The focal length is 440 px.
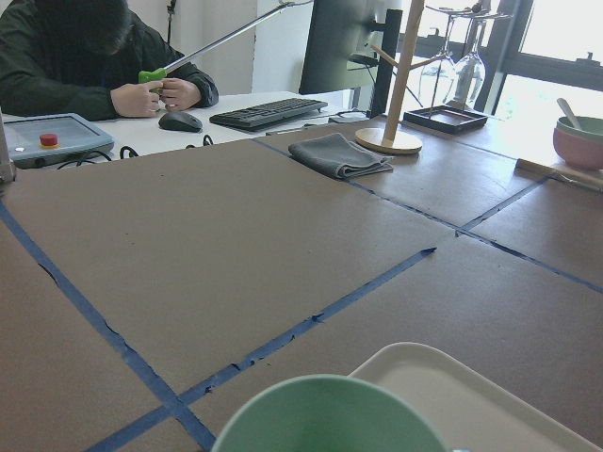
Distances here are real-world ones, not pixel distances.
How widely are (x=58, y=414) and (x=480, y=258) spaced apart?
0.408 m

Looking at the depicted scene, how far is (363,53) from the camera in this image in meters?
1.140

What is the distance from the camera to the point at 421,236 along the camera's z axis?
1.651ft

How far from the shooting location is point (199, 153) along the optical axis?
0.666 m

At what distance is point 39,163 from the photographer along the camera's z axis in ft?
2.578

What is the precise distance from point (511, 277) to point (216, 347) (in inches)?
12.04

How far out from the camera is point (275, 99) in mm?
1544

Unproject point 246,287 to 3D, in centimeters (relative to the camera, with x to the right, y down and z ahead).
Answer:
(-4.8, 5.1, 37.6)

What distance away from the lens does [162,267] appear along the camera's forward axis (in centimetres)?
38.8

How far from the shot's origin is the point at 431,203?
59.4cm

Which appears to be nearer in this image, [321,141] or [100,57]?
[321,141]

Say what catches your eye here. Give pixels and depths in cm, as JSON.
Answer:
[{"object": "tray", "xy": [471, 396], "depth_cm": 29.1}]

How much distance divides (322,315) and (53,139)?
0.692 metres

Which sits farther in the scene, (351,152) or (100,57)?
(100,57)

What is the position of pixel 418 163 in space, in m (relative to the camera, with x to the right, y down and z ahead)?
(0.201, -0.112, 0.753)

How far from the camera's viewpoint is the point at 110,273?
0.372m

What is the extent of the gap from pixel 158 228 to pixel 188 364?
196 millimetres

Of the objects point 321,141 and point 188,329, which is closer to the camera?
point 188,329
